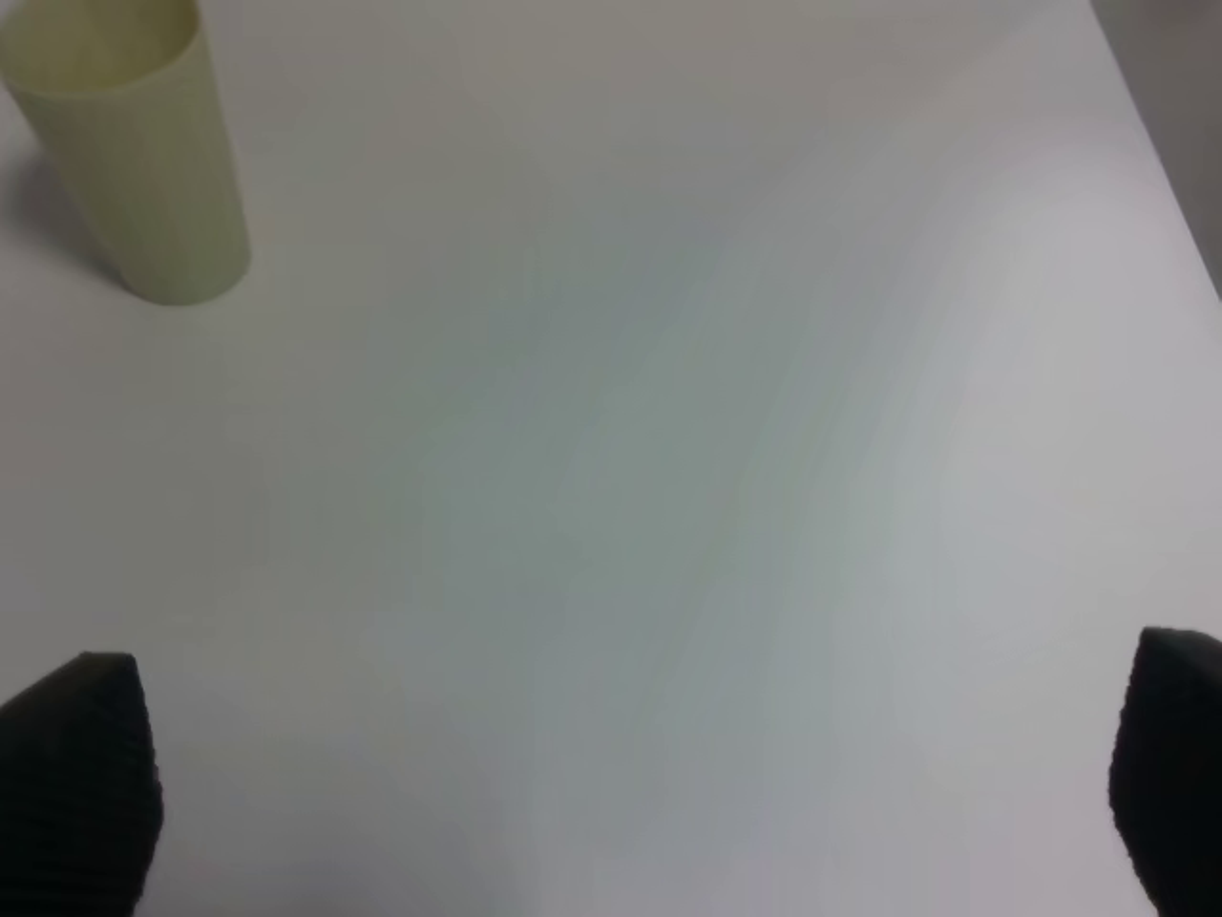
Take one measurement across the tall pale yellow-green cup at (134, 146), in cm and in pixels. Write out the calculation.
Physical size ≈ 5.9 cm
Opposite edges: (52, 165), (225, 125)
Apparent size = √((225 − 52)² + (165 − 125)²) = 178 px
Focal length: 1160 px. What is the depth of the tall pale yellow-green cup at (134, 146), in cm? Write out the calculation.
Depth = focal length × physical size / apparent size = 1160 × 5.9 / 178 = 38.4 cm
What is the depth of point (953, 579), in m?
0.425
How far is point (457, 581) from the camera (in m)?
0.407
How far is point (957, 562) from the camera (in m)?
0.430
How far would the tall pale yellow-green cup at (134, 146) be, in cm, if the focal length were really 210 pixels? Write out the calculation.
Depth = focal length × physical size / apparent size = 210 × 5.9 / 178 = 7.0 cm
